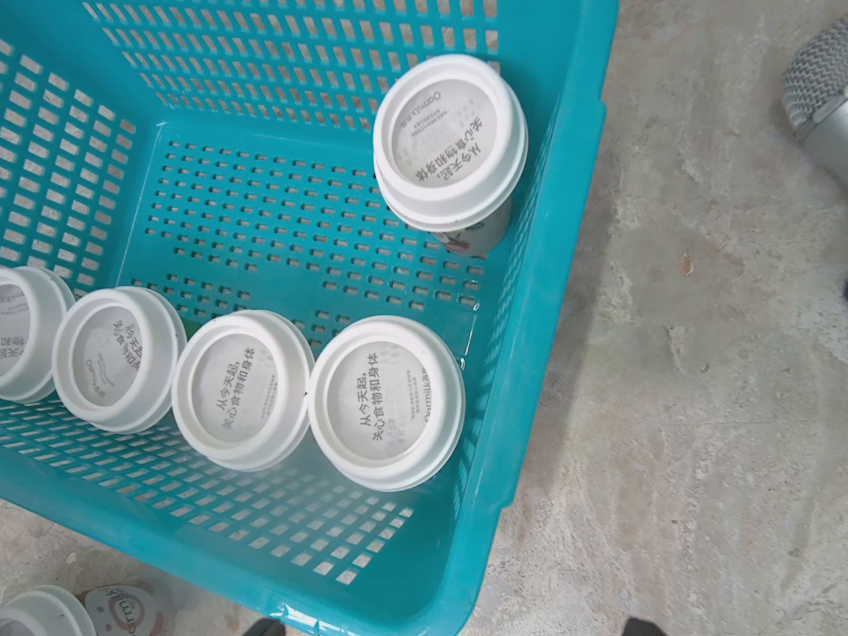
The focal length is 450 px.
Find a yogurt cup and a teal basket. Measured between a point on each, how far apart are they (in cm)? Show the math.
Yogurt cup: pixel (452, 135), depth ≈ 21.3 cm
Teal basket: pixel (140, 119), depth ≈ 32.9 cm
Offset in the image plane ≈ 23.9 cm
Depth offset = 32.9 - 21.3 = 11.6 cm
Distance = √(offset in the image plane² + depth offset²) = √(23.9² + 11.6²) = 26.6 cm
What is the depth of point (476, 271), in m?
0.28
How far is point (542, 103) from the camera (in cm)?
21.1
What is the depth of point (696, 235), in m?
0.25
